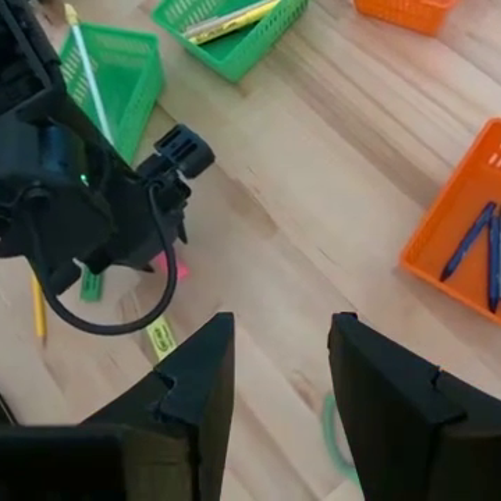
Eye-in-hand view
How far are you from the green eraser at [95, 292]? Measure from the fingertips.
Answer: 400mm
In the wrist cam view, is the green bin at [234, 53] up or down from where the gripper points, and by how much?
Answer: 86mm up
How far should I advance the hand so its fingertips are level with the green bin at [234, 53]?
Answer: 404mm
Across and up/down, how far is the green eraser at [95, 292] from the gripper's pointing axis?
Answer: 167mm left; 148mm down
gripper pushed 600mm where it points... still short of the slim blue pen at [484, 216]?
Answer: no
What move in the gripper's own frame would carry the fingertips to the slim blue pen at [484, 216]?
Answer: 207mm right; 56mm down; 299mm forward
